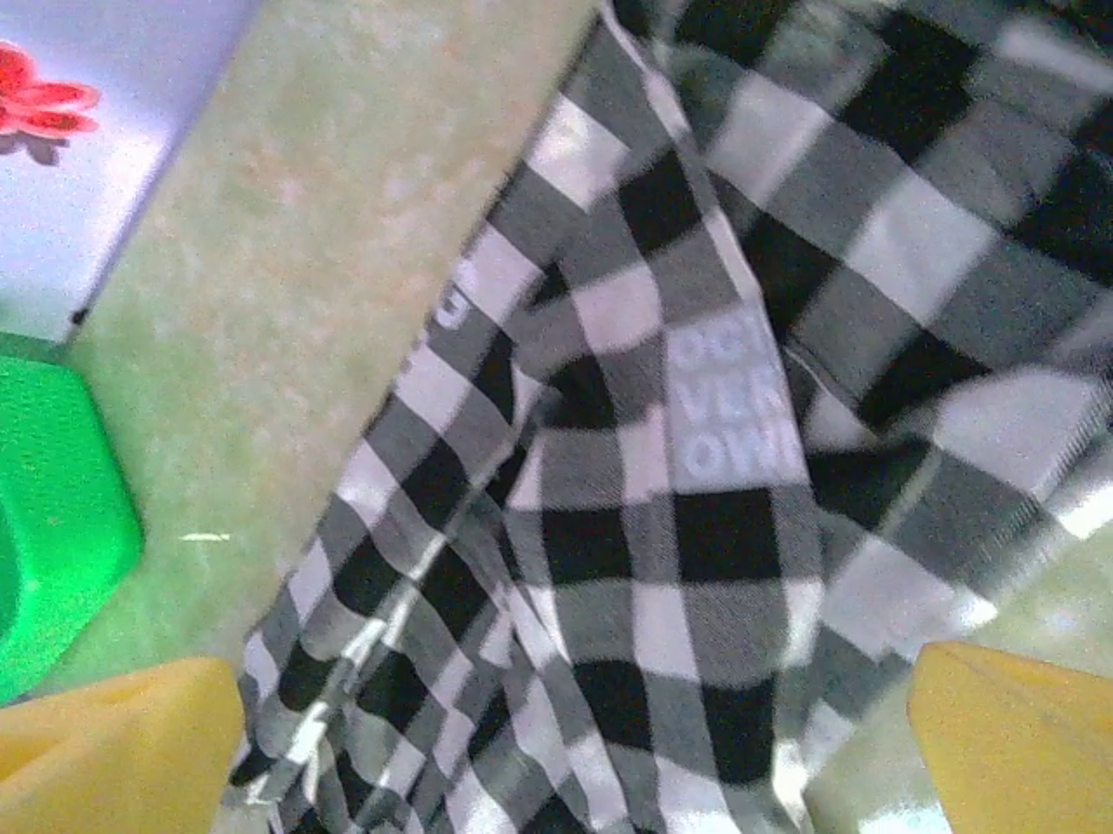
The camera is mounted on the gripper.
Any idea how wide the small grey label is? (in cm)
roughly 4.6 cm

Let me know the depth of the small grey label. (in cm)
roughly 25.7 cm

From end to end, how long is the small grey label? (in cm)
roughly 6.8 cm

